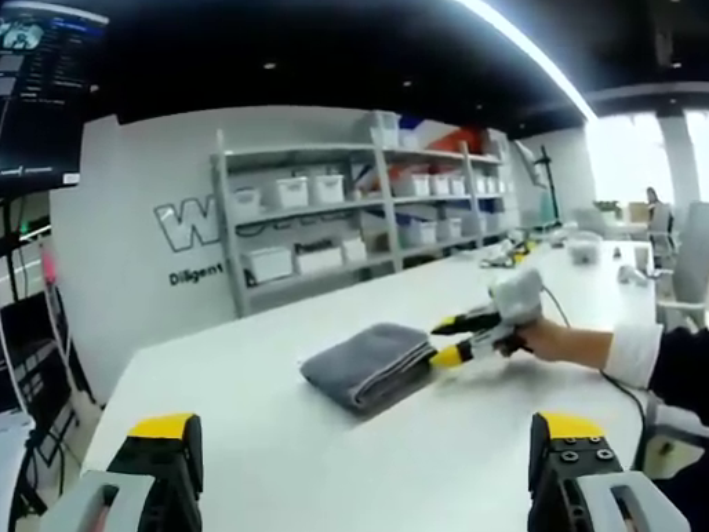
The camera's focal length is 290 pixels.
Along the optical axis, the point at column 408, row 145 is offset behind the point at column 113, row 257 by 1.14 m.
